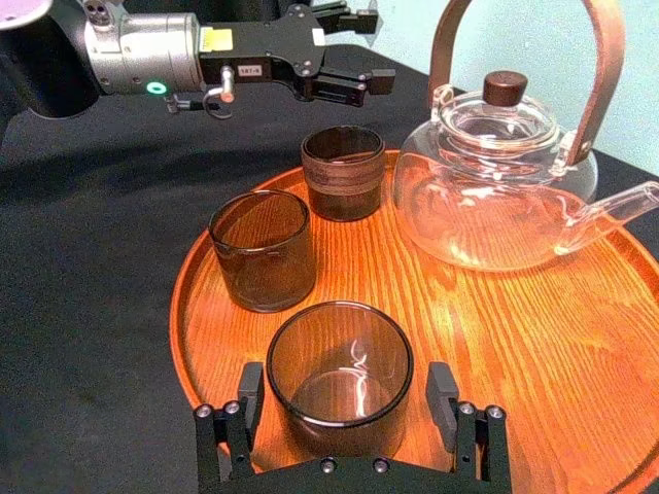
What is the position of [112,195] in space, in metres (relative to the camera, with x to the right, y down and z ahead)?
(-0.233, -0.062, 0.428)

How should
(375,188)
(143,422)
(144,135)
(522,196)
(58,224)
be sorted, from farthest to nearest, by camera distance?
1. (144,135)
2. (58,224)
3. (375,188)
4. (522,196)
5. (143,422)

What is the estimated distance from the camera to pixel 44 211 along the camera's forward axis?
0.414 meters

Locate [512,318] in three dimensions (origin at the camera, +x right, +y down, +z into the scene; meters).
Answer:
(0.119, 0.043, 0.266)

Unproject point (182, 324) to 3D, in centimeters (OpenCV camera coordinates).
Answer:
(-10.2, 4.9, 27.7)

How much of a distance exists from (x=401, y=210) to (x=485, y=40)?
1.140 feet

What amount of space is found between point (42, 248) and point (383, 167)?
0.315 metres

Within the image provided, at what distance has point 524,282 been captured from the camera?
11.35 inches

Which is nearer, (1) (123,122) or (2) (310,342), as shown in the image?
(2) (310,342)

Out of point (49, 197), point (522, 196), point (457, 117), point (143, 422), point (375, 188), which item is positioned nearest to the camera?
point (143, 422)

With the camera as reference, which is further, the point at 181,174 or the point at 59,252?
the point at 181,174

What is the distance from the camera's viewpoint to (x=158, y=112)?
0.601 m

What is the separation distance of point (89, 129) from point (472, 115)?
537mm

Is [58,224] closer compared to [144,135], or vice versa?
[58,224]

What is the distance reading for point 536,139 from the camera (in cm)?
25.6

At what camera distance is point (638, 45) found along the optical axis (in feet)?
1.209

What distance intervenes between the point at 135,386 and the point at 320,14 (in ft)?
1.073

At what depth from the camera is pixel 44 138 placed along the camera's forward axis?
21.92 inches

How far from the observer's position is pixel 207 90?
0.335 metres

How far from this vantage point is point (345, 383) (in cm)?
20.5

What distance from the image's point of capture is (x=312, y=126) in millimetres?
526

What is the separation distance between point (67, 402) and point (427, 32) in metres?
0.653

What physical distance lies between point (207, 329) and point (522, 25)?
47.9cm
